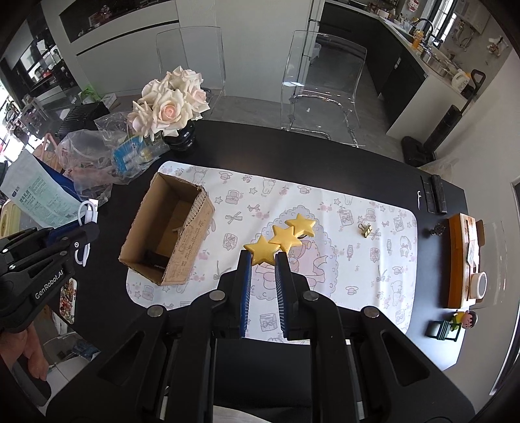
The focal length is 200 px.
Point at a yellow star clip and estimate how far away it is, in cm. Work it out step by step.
Pixel: (262, 250)
Endpoints: (247, 250), (277, 250)
Apparent size = 277 − 247 = 30 px
Physical size ≈ 2.0 cm
Distance from the camera = focal length × physical size ÷ apparent size = 200 × 2.0 ÷ 30 = 13.3 cm
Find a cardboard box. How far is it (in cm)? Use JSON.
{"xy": [172, 221], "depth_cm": 45.8}
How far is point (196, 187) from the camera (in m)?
0.352
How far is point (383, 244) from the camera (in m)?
0.466
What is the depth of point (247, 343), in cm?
37.5
